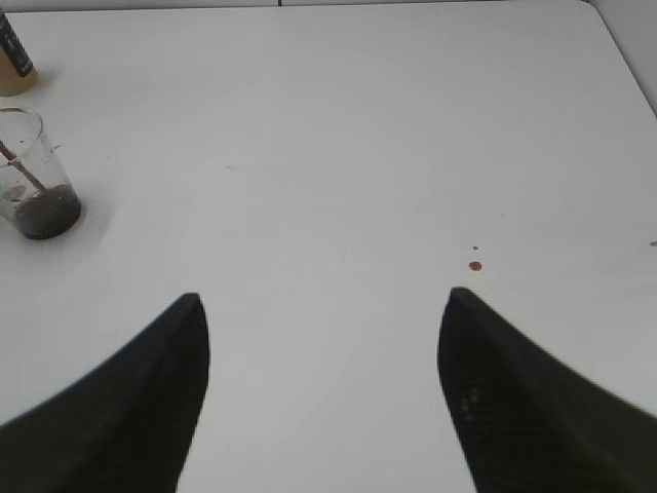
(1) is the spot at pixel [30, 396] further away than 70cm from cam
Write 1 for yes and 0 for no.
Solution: 0
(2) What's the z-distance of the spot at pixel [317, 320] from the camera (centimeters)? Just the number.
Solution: 36.6
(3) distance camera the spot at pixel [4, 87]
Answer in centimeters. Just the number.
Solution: 52.9
